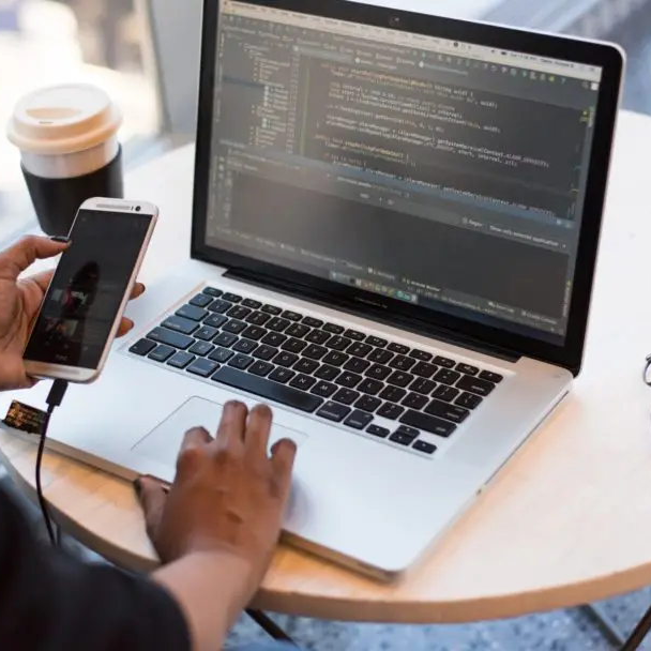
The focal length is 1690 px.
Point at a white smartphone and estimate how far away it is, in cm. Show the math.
Position in the image: (91, 290)
Opposite edges: (51, 376), (129, 200)
Size in the image = √((129 − 51)² + (376 − 200)²) = 193 px
Physical size ≈ 14.0 cm
Depth = focal length × physical size / size in the image = 1690 × 14.0 / 193 = 122.6 cm
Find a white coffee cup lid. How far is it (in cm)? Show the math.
Position in the image: (63, 120)
Opposite edges: (6, 129), (119, 110)
Size in the image = √((119 − 6)² + (129 − 110)²) = 115 px
Physical size ≈ 9.7 cm
Depth = focal length × physical size / size in the image = 1690 × 9.7 / 115 = 142.5 cm
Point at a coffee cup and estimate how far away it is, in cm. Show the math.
Position in the image: (67, 150)
Opposite edges: (66, 85), (66, 233)
Size in the image = 233 − 85 = 148 px
Physical size ≈ 12.6 cm
Depth = focal length × physical size / size in the image = 1690 × 12.6 / 148 = 143.9 cm
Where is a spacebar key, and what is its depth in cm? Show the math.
Position in the image: (268, 389)
Opposite edges: (215, 373), (320, 406)
Size in the image = √((320 − 215)² + (406 − 373)²) = 110 px
Physical size ≈ 7.8 cm
Depth = focal length × physical size / size in the image = 1690 × 7.8 / 110 = 119.8 cm
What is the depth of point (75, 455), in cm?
118.1
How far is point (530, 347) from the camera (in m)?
1.219
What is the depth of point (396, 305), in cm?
126.9
